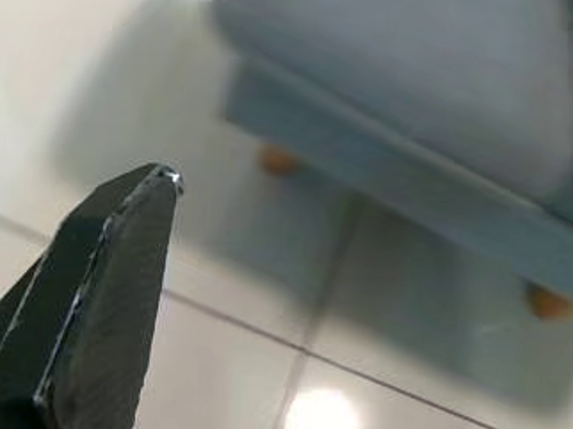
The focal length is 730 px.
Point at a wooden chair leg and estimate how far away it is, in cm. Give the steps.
Pixel: (543, 307)
Endpoints: (527, 296), (568, 315)
Size in the image = sqrt((568 - 527)^2 + (315 - 296)^2) = 45 px
Physical size ≈ 5.4 cm
Depth = focal length * physical size / size in the image = 730 * 5.4 / 45 = 87.6 cm
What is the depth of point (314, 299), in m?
0.84
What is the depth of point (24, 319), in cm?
7.4
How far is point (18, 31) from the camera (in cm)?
87.4
